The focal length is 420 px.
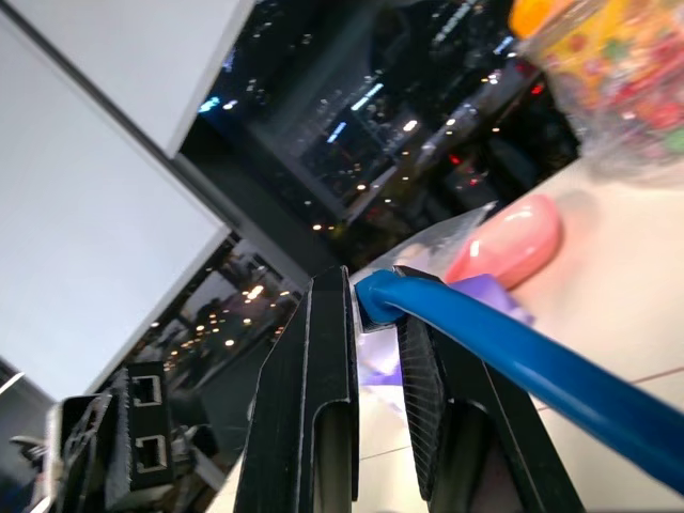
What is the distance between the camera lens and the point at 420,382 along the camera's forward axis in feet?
0.238

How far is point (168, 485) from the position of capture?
15.1cm

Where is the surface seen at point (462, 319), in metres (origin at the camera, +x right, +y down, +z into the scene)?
(0.017, 0.008, 0.057)

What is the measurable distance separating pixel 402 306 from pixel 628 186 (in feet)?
1.432

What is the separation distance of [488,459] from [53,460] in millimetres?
190

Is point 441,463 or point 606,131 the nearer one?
point 441,463

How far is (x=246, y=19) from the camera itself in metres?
0.762

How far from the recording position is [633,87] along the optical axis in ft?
1.164

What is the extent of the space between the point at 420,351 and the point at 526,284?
40.3 centimetres

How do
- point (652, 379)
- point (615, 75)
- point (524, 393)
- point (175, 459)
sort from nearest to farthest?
point (524, 393) → point (175, 459) → point (652, 379) → point (615, 75)

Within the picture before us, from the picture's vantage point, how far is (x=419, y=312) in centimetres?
6.4

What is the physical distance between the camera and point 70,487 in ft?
0.521

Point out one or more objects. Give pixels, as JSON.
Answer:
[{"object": "blue Ethernet cable", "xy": [480, 348]}]

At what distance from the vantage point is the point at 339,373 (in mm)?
63

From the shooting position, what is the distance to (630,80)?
0.353 meters

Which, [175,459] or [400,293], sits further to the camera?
[175,459]

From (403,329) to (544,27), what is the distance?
0.398m

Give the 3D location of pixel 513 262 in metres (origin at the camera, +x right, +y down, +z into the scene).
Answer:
(0.189, 0.007, 0.452)
